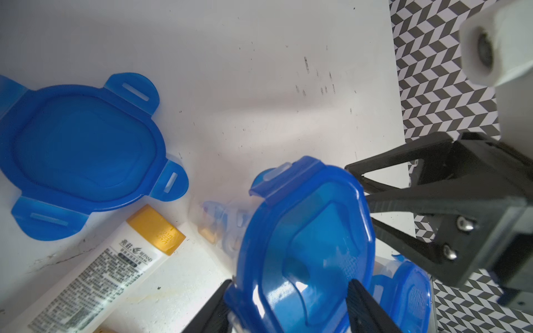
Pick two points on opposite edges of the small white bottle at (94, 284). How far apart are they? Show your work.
True size ≈ 3.9 cm
Edges: (78, 266), (114, 307)
Size in the image = sqrt((114 - 78)^2 + (307 - 266)^2) = 55 px
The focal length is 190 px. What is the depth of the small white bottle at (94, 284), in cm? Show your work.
Distance from the camera = focal length * true size / size in the image = 190 * 3.9 / 55 = 13.5 cm
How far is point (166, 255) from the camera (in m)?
0.158
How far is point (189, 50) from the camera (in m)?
0.188
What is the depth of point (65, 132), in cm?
13.3
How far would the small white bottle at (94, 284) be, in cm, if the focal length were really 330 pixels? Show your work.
Distance from the camera = focal length * true size / size in the image = 330 * 3.9 / 55 = 23.4 cm
